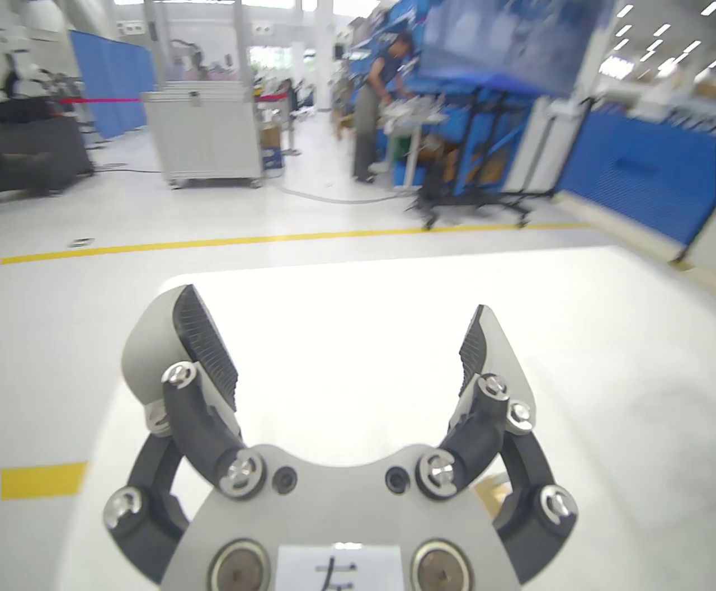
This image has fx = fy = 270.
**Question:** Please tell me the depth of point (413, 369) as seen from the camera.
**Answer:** 32.5 centimetres.

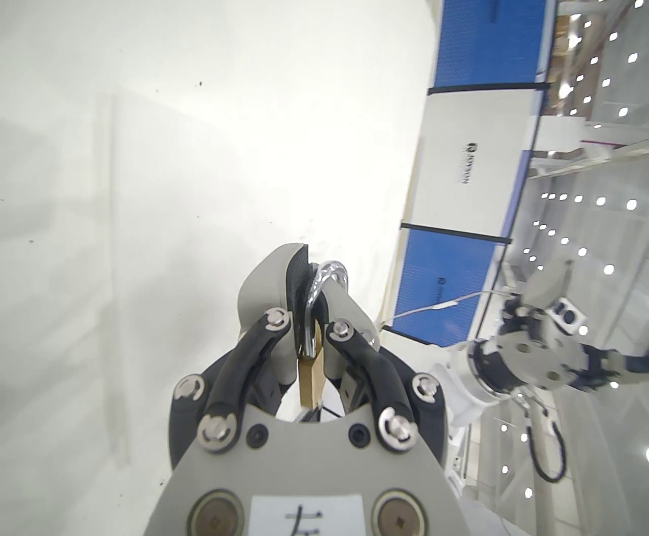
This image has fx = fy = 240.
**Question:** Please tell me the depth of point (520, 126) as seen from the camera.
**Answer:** 204.6 centimetres.

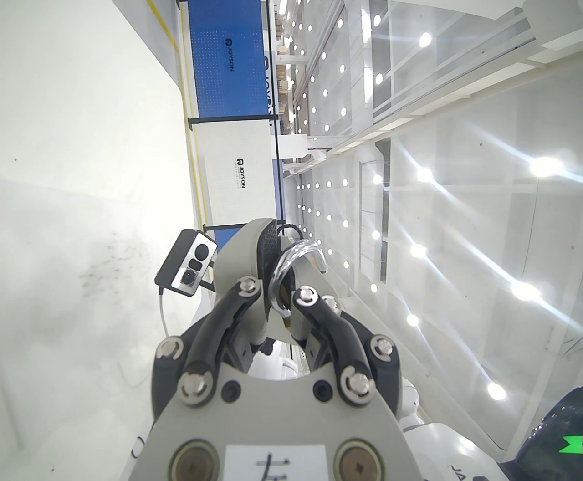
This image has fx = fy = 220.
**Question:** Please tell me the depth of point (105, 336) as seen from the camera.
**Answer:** 23.9 centimetres.

